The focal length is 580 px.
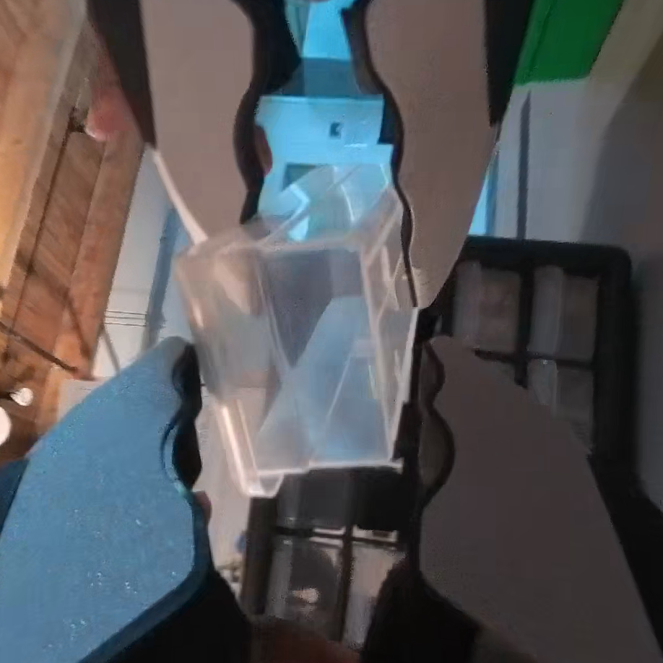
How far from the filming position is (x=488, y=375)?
0.111 metres

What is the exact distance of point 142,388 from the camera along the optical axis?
10.5 cm

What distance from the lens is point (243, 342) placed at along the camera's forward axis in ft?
0.388

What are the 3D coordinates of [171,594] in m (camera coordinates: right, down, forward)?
(-0.020, 0.032, 0.067)

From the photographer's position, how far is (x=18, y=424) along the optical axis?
417.0 centimetres

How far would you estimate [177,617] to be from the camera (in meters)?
0.065

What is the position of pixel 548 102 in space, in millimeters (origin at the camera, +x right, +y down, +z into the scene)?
(229, -237, 662)

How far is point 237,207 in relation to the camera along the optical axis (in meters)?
0.157

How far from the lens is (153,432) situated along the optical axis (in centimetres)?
9.4

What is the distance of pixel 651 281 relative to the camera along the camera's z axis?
1.130 ft

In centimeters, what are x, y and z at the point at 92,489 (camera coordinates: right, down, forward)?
(-3.5, 2.4, 8.2)

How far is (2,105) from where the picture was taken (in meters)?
3.884
